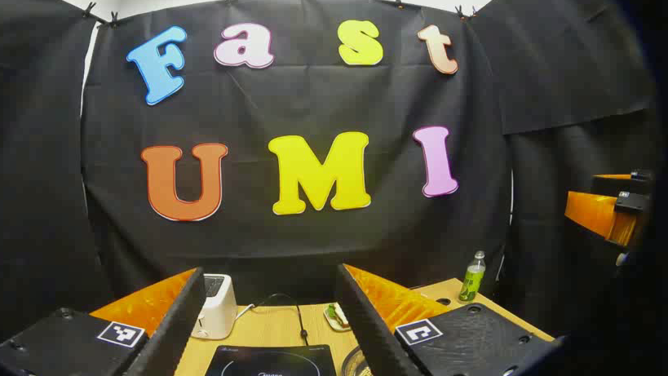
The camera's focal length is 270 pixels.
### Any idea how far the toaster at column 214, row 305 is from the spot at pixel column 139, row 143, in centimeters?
64.0 cm

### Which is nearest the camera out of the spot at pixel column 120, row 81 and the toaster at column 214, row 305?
the toaster at column 214, row 305

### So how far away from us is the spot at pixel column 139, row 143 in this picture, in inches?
26.8 in

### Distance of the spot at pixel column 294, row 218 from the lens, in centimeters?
84.2 cm

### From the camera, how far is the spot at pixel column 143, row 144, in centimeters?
68.6 cm

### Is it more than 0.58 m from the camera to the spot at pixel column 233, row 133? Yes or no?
yes

